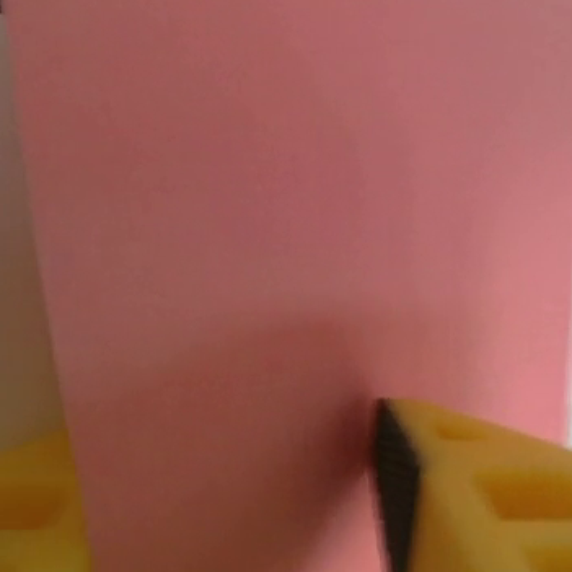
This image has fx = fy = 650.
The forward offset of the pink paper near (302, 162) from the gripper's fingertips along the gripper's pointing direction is 0.011 metres.
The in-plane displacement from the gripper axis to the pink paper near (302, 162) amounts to 0.004 metres to the right and 0.038 metres up.
